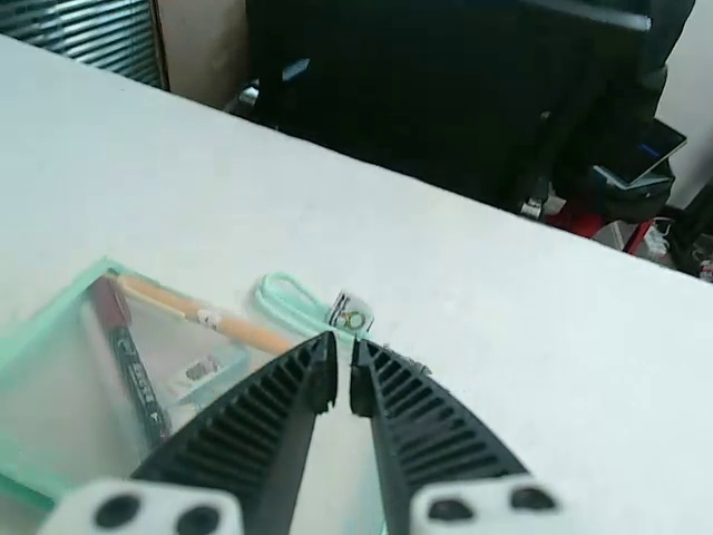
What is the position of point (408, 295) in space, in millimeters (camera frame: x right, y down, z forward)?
(30, 21, 375)

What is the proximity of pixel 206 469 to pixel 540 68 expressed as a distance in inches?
23.82

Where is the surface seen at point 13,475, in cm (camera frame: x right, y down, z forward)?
(-15.9, 9.3, 22.5)

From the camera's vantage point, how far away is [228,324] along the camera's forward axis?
303mm

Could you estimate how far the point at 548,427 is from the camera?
31.6cm

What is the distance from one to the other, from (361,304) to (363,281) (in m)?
0.025

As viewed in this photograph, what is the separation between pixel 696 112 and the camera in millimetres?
1869

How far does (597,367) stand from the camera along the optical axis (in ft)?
1.204

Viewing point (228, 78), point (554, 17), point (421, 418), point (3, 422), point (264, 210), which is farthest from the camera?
point (228, 78)

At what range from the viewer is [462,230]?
0.456m

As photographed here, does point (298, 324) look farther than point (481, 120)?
No

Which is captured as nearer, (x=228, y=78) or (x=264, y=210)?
(x=264, y=210)

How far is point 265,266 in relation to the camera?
1.188 ft

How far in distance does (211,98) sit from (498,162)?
0.858 meters

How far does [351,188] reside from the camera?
1.520 ft

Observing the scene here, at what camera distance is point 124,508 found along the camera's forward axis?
71 mm

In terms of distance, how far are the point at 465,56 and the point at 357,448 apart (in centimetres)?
47.6

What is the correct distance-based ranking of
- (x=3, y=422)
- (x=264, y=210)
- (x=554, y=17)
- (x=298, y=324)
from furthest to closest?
(x=554, y=17) → (x=264, y=210) → (x=298, y=324) → (x=3, y=422)

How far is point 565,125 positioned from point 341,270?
16.30 inches

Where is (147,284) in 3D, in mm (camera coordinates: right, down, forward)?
(-136, 11, 312)

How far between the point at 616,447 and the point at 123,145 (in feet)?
1.441

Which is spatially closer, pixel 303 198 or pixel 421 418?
pixel 421 418

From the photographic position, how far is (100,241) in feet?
1.126
